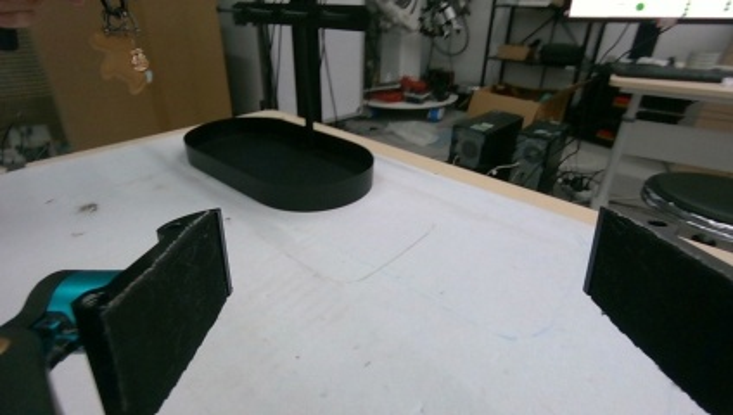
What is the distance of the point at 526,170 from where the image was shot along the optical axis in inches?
66.51

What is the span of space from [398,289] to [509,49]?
10.164ft

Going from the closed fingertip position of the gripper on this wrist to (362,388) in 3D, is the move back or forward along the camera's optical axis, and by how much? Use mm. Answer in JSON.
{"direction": "forward", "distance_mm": 108}

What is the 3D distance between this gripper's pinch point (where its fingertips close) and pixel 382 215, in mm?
286

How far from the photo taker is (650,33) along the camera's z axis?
139.5 centimetres

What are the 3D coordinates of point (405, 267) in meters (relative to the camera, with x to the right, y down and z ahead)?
(0.034, 0.051, 0.322)

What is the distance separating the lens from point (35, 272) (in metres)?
0.310

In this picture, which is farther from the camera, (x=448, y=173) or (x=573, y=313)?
(x=448, y=173)

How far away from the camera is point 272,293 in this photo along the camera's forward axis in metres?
0.292

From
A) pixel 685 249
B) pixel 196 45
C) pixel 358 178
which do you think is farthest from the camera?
pixel 196 45

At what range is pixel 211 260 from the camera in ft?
0.280

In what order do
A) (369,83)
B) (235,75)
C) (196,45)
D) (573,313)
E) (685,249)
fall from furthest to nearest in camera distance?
(369,83), (235,75), (196,45), (573,313), (685,249)

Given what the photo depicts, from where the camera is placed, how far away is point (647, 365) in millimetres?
237

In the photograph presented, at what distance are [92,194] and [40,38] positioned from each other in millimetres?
1372

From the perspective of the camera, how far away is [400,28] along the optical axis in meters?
3.020

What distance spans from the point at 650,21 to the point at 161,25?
189.7 cm

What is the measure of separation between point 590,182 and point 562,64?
117.7 cm

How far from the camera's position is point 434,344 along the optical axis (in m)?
0.249

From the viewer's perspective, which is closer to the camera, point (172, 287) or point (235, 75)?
point (172, 287)

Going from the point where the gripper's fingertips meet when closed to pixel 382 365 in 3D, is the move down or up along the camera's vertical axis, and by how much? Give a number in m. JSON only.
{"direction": "down", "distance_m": 0.093}

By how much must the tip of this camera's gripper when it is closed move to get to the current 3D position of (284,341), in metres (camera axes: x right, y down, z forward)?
(-0.063, 0.083, 0.138)

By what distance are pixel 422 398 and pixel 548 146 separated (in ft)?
5.353

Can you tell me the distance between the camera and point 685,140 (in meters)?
1.482

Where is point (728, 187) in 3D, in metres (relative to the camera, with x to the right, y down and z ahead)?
(0.889, -0.047, 0.917)

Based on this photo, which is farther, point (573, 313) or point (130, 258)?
point (130, 258)

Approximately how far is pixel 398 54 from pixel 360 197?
306.6 cm

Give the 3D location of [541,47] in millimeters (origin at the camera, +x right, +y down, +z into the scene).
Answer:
(1277, -1159, 2715)
